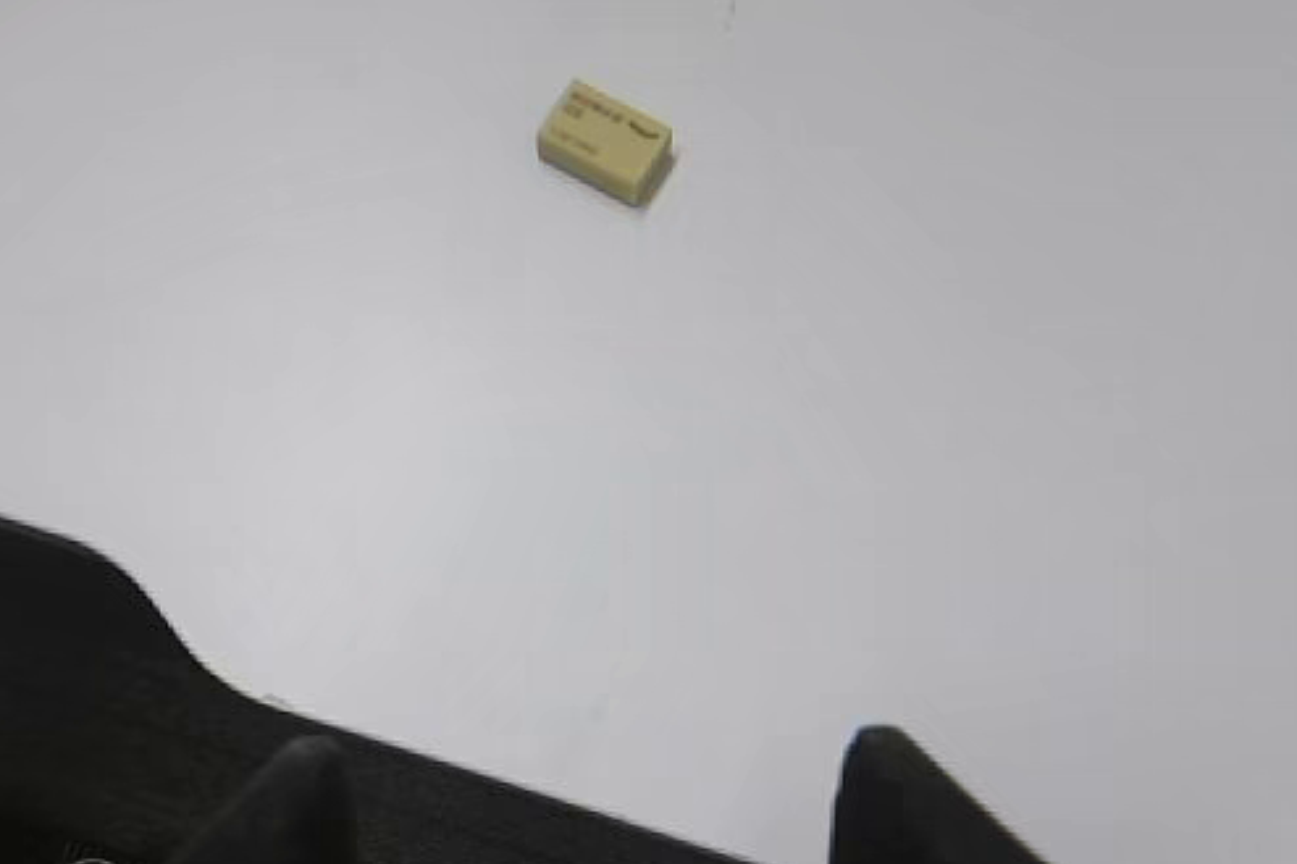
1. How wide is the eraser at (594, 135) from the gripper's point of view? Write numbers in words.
Two centimetres.
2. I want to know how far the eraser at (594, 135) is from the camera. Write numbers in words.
Thirty-five centimetres.
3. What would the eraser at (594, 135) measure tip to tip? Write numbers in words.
Three centimetres.
